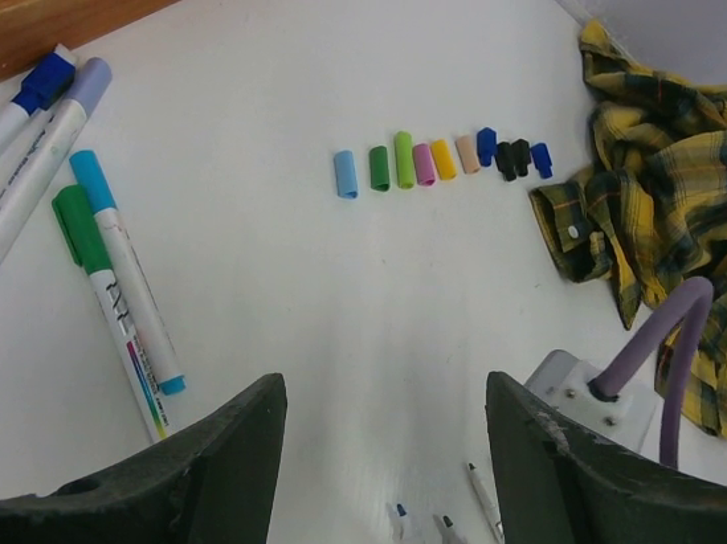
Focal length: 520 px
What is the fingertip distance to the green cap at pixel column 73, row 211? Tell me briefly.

Looks like 17.7cm.

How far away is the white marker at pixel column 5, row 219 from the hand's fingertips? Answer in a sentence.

I estimate 18.3cm.

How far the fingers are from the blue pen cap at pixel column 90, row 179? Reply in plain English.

Around 18.6cm to the blue pen cap at pixel column 90, row 179.

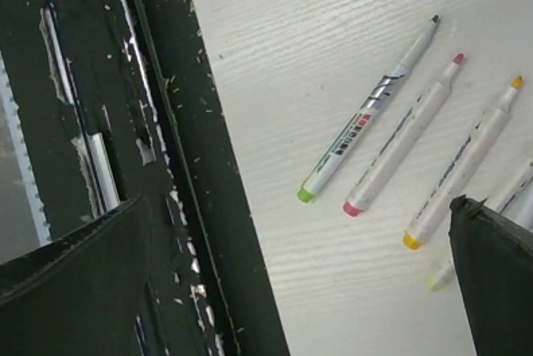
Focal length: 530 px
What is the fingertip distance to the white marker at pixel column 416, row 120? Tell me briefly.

Looks like 15.8cm.

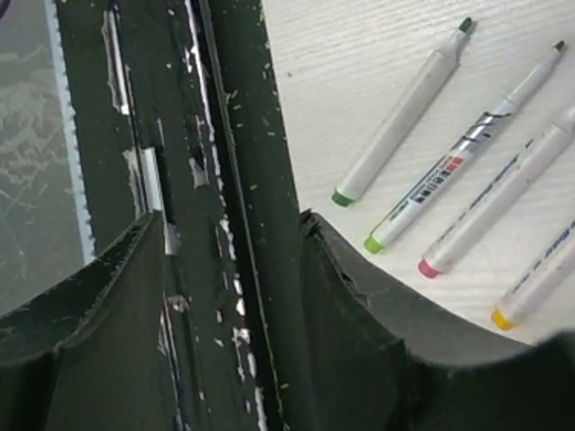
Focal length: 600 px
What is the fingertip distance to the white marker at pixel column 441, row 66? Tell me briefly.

Looks like 17.9cm.

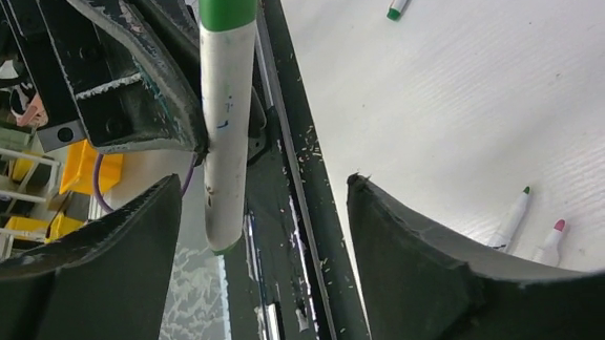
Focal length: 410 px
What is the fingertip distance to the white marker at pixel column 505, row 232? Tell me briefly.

Looks like 17.6cm.

